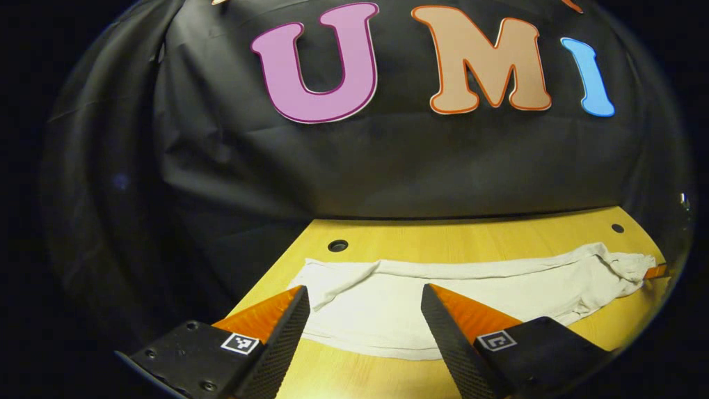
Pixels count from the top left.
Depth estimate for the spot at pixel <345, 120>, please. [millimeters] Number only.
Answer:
473
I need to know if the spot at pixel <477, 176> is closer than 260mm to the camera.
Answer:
no
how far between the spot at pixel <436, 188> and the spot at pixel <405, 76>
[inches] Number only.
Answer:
12.3
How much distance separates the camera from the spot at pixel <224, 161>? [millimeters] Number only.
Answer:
583
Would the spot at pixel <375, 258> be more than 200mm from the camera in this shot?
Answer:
yes
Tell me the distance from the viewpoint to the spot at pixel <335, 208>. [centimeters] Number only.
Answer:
63.9
